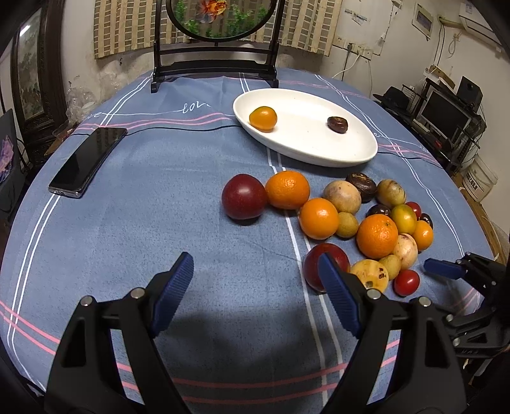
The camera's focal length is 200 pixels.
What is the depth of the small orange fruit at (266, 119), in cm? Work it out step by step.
Real size ≈ 4.0 cm
Endpoints: (252, 111), (275, 125)
Size in the image = √((275 - 252)² + (125 - 111)²) = 27 px
Depth = focal length × real size / size in the image = 200 × 4.0 / 27 = 29.6 cm
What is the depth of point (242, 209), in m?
0.168
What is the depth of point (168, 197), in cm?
19.3
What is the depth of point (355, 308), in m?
0.065
